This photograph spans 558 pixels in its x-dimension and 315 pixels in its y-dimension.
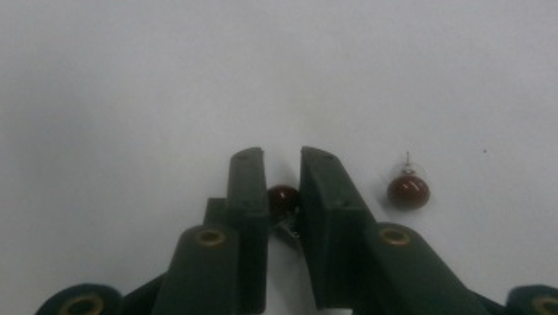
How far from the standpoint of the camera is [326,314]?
10.0 centimetres

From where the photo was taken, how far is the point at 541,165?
127 millimetres

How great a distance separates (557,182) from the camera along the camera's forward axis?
0.407 feet

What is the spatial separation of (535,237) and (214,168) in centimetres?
9.8

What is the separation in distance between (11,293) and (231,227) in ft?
0.249

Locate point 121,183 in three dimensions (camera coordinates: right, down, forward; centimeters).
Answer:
(-5.1, 0.9, 11.6)

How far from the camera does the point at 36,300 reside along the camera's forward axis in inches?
3.82

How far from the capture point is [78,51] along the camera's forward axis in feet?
0.471

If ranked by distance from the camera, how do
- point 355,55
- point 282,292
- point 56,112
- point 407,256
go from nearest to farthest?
point 407,256, point 282,292, point 56,112, point 355,55

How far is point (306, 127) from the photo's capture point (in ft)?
0.426

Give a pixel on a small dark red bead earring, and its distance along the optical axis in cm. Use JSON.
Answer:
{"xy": [282, 198], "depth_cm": 9.4}

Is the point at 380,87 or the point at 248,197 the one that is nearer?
the point at 248,197

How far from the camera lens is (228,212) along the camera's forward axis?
71 mm

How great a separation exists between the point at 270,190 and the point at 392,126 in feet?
0.193

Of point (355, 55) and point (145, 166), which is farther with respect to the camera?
point (355, 55)

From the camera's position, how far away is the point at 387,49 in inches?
5.93

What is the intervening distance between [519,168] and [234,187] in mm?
99

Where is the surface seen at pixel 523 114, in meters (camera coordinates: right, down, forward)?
(0.086, -0.015, 0.137)
